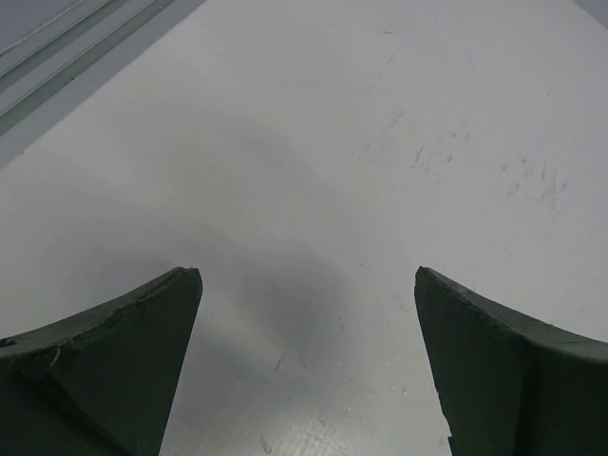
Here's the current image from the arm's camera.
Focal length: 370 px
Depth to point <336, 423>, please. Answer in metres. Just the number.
0.181
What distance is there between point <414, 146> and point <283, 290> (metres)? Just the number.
0.135
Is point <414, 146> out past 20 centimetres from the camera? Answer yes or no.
Yes
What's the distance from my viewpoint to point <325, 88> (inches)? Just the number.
9.5
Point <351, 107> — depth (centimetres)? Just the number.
24.4
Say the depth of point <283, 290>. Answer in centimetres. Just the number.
19.3
